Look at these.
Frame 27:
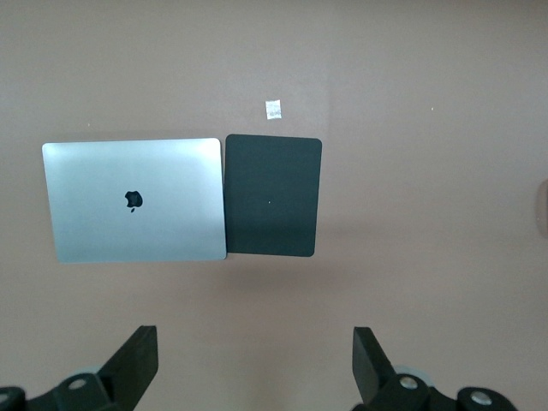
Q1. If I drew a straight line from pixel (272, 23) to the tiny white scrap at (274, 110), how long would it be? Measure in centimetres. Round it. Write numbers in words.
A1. fourteen centimetres

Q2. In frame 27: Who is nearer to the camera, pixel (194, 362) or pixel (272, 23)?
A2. pixel (272, 23)

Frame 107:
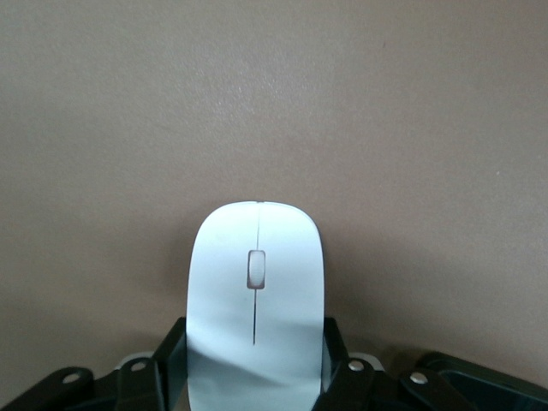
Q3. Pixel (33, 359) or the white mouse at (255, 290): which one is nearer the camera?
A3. the white mouse at (255, 290)

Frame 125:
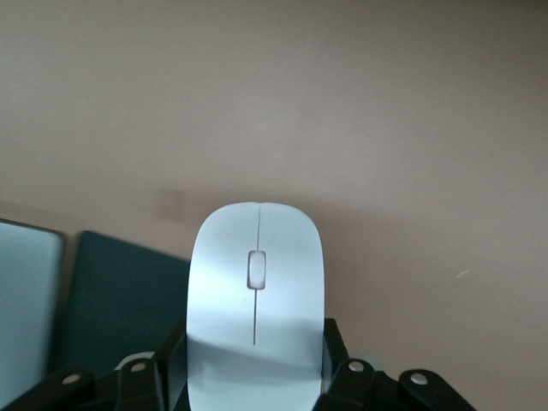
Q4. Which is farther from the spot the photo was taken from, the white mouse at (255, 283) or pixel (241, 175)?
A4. pixel (241, 175)

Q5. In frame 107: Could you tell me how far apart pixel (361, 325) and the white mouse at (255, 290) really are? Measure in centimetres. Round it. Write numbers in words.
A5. six centimetres

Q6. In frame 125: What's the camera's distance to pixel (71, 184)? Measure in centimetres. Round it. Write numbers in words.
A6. thirty centimetres

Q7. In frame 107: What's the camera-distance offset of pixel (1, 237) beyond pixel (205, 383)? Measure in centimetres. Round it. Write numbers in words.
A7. two centimetres

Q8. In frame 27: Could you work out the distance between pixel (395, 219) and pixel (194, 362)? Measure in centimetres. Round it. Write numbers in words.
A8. forty-six centimetres

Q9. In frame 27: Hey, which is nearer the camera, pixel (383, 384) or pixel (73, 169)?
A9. pixel (383, 384)

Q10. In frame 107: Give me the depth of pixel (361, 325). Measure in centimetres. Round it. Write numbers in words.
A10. sixteen centimetres

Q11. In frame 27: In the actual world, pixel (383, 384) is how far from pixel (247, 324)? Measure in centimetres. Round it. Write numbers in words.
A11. fifty-four centimetres

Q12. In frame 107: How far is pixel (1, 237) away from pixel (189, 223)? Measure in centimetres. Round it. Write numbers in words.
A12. nine centimetres

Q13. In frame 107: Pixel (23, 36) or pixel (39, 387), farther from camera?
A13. pixel (23, 36)

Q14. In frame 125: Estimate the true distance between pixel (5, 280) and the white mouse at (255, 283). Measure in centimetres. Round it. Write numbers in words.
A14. twenty-nine centimetres

